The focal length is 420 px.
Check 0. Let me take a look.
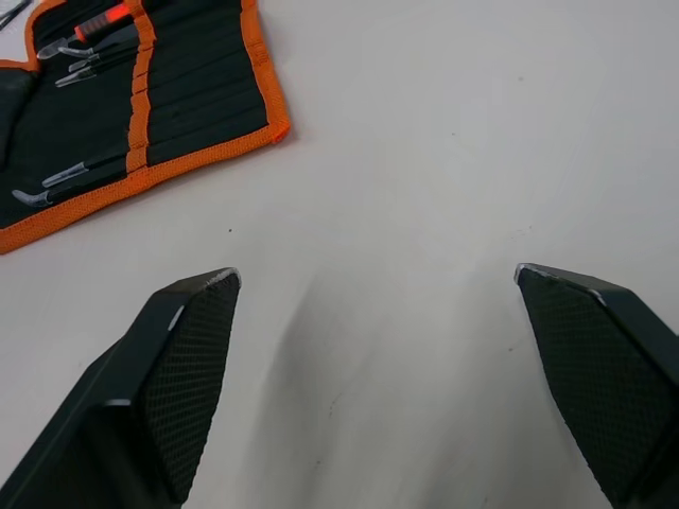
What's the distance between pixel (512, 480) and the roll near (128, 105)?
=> Looks like 234 millimetres.
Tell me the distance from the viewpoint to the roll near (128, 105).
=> 218 millimetres.
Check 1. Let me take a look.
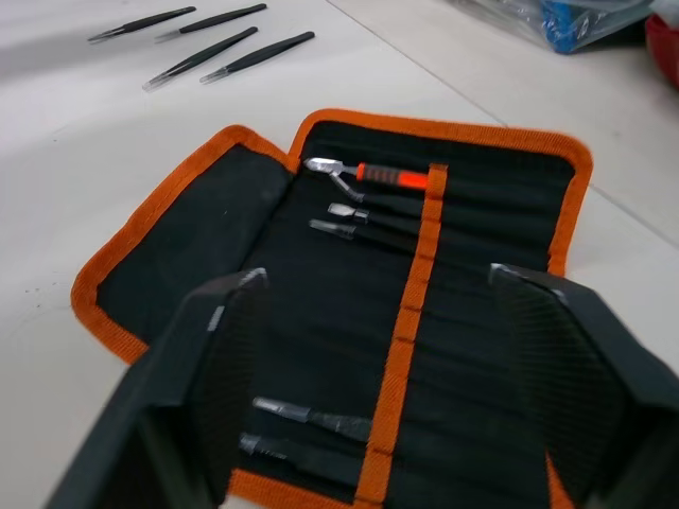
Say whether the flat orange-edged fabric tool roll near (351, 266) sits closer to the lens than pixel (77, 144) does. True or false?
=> True.
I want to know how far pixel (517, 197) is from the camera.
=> Maybe 215 millimetres.
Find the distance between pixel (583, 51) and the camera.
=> That's 380 millimetres.
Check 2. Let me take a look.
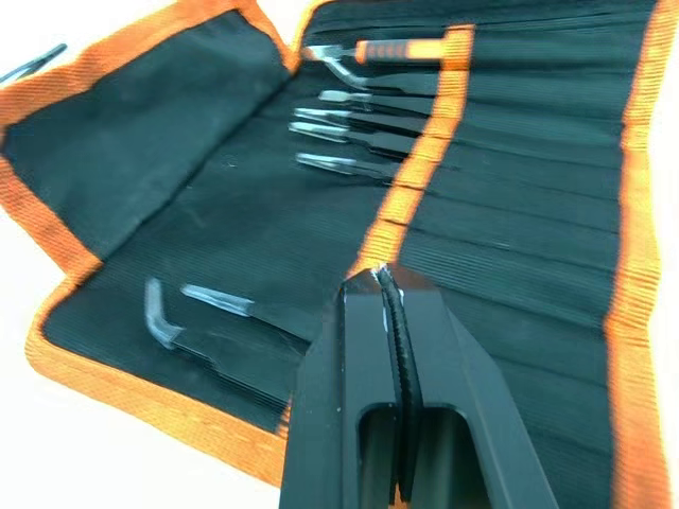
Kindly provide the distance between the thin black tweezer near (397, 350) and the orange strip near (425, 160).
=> About 96 millimetres, straight-line.
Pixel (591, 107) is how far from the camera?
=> 153 millimetres or so.
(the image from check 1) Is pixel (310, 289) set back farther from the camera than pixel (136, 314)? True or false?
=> True.
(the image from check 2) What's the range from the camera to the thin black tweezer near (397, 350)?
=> Its depth is about 67 millimetres.
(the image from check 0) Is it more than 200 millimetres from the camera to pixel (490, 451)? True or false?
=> False.
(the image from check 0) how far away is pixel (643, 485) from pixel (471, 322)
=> Somewhere around 52 millimetres.
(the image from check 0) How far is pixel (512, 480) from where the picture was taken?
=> The camera is 88 millimetres from pixel (512, 480).
